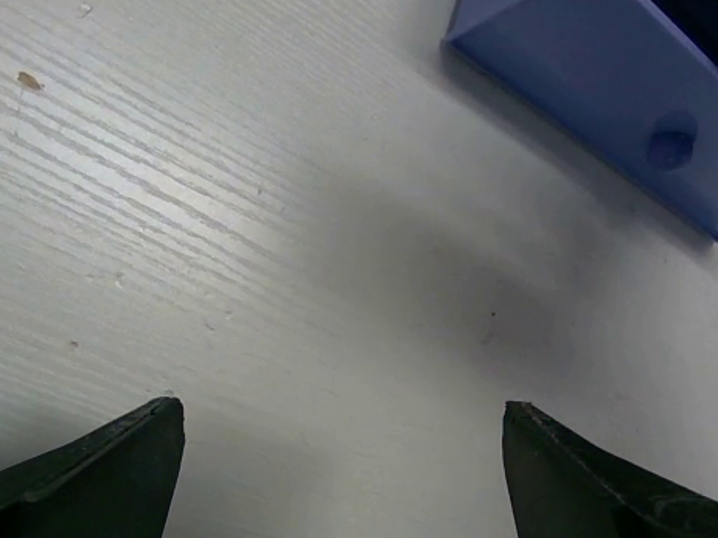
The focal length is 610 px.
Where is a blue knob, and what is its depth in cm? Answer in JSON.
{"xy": [672, 146], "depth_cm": 27.0}
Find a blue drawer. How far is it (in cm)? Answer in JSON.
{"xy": [575, 38], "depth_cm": 22.7}
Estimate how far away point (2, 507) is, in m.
0.080
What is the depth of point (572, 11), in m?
0.214
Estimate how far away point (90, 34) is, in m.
0.187
